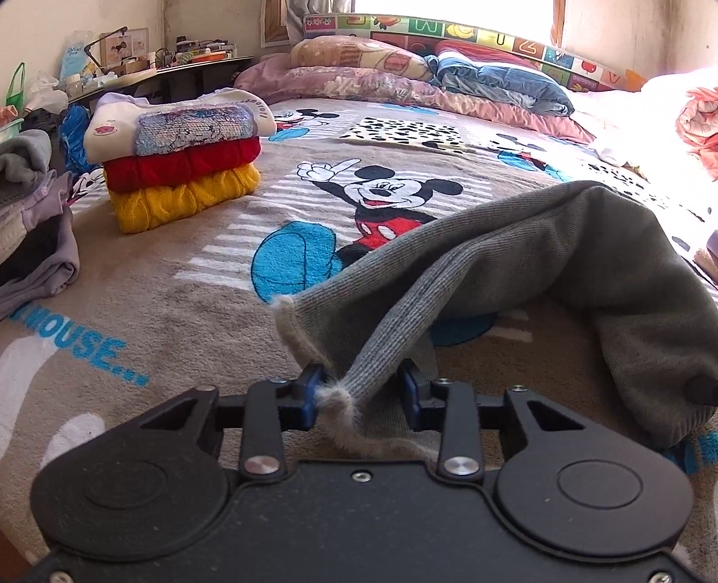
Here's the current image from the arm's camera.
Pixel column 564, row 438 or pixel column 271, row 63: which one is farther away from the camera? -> pixel column 271, row 63
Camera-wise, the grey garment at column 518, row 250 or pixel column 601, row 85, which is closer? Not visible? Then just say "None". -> grey garment at column 518, row 250
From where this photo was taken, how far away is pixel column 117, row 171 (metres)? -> 0.281
